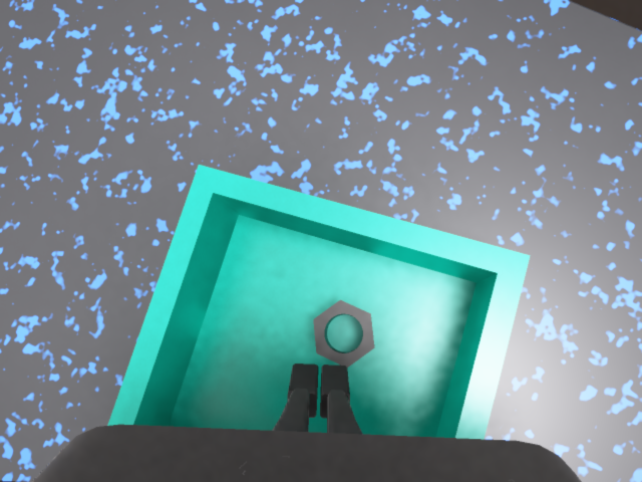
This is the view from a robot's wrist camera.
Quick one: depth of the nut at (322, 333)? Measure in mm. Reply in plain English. 171 mm.
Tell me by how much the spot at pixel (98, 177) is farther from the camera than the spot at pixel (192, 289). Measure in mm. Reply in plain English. That's about 36 mm.
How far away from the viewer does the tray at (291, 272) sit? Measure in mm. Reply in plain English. The tray at (291, 272) sits about 186 mm away.
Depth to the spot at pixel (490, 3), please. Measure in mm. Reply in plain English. It's 200 mm away.
